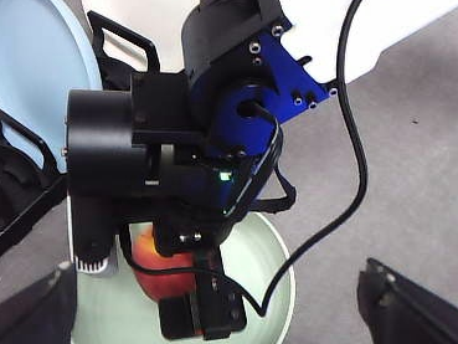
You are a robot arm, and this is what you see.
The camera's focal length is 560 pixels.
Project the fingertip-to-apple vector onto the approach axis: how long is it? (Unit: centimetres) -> 26.7
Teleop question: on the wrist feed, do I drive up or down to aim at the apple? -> down
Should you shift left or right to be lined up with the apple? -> left
